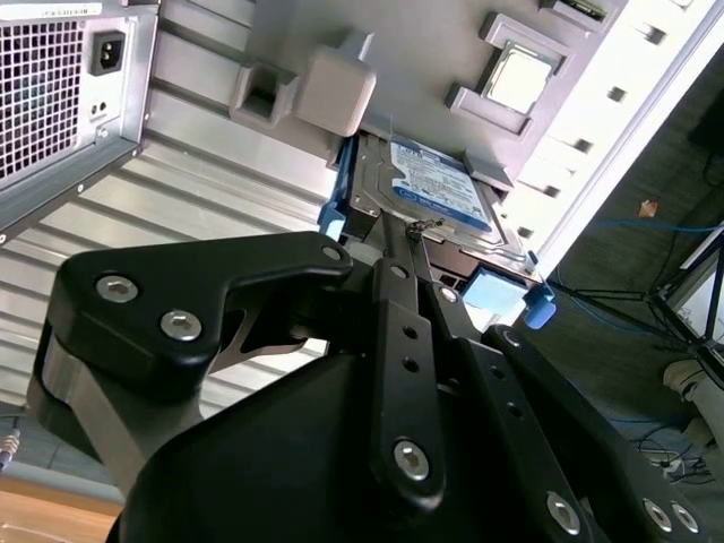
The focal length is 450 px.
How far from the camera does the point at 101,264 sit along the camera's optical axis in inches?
3.03

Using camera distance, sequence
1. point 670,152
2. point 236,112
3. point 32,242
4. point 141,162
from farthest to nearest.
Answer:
point 670,152 > point 32,242 > point 141,162 > point 236,112

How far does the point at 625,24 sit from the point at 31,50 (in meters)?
0.341

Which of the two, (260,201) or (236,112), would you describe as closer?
(236,112)

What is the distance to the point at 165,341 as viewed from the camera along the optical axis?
0.069 meters

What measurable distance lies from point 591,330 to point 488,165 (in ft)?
4.283

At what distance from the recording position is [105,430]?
0.230ft

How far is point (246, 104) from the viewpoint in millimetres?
287

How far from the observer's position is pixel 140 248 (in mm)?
85

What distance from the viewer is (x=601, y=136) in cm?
32.6

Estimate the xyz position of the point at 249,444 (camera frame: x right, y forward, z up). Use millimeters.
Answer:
(-16, 63, -25)

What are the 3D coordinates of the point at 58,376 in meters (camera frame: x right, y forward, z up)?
(-0.053, 0.078, -0.019)

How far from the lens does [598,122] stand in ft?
1.054

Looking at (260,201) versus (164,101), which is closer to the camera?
(164,101)

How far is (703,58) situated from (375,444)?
365 mm

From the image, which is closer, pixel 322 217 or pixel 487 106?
pixel 322 217

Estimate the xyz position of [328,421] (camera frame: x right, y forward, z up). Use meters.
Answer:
(-0.005, 0.073, -0.025)

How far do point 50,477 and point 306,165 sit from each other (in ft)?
2.702

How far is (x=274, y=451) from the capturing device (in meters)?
0.063

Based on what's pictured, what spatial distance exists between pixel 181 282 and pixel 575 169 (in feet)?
1.097

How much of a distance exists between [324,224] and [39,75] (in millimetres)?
165

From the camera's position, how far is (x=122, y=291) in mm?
74

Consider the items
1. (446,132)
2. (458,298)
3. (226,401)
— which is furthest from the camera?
(226,401)
